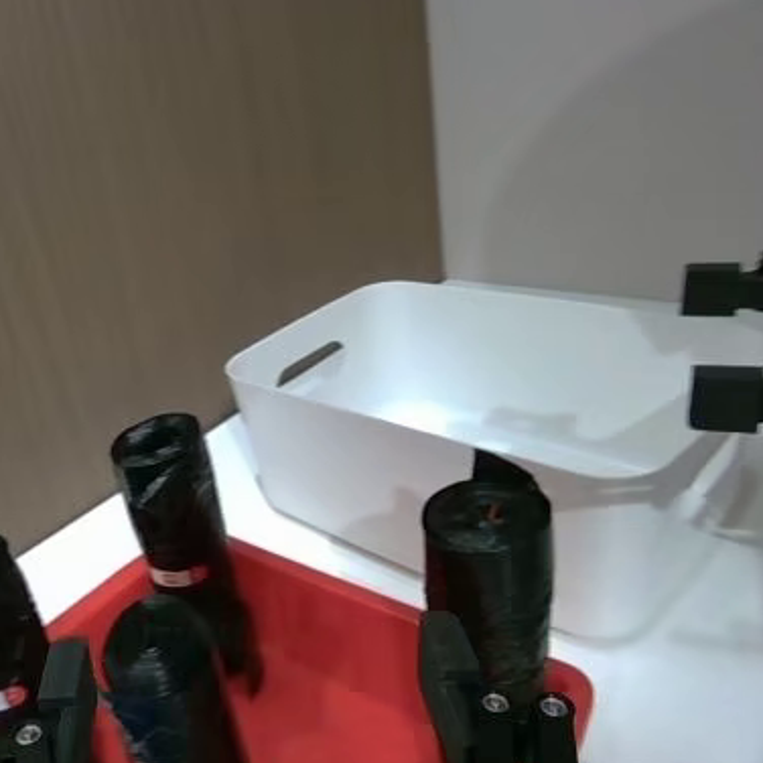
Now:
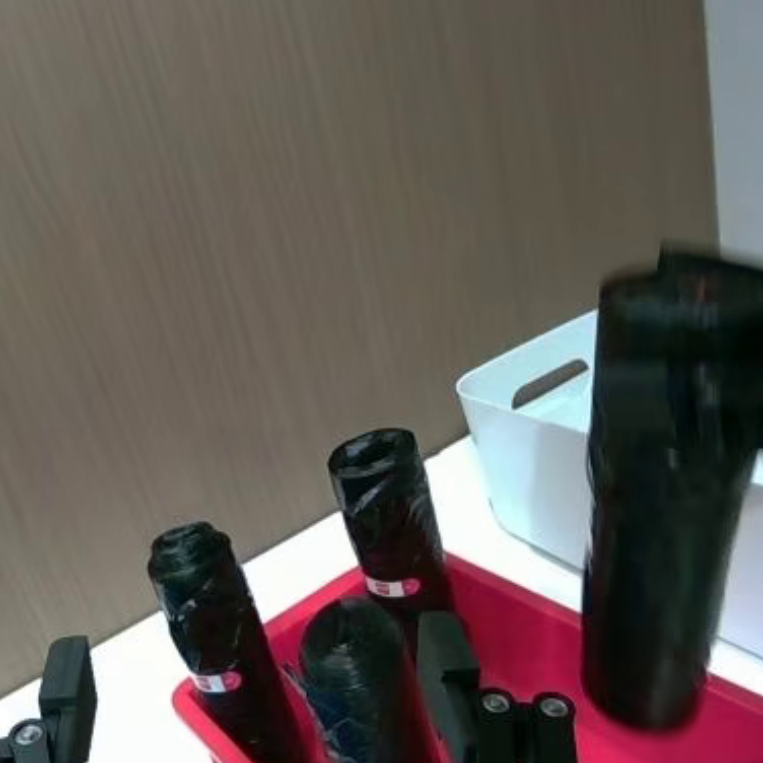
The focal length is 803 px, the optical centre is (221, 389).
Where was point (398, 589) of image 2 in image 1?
[186, 578]
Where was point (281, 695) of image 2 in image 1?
hidden
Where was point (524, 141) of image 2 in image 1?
[279, 127]
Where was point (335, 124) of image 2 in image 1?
[98, 96]
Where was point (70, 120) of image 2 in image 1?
out of view
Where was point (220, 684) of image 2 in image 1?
[2, 702]
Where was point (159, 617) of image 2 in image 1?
out of view
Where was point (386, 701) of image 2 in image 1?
[199, 702]
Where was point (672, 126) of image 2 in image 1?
[404, 124]
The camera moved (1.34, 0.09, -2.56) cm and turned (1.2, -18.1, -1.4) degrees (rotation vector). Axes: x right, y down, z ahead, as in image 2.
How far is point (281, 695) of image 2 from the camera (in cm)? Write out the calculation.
Match in image 1: hidden, so can't triangulate
Depth by eye ≈ 40.0 cm
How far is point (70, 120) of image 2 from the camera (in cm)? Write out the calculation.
Match in image 1: out of view, so can't triangulate
Depth by eye ≈ 52.0 cm
